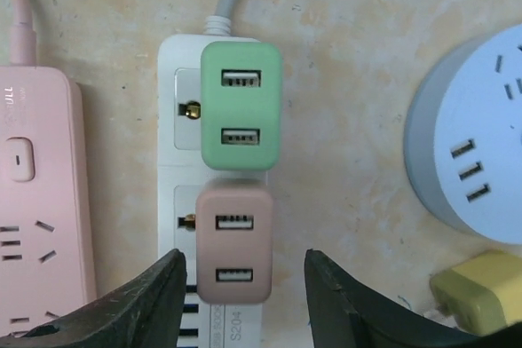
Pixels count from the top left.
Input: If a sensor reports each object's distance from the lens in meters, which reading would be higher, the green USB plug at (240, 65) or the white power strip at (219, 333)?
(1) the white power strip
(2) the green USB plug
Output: 1
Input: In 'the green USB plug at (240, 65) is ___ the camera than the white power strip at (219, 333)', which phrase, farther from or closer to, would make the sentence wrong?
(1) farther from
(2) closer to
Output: 1
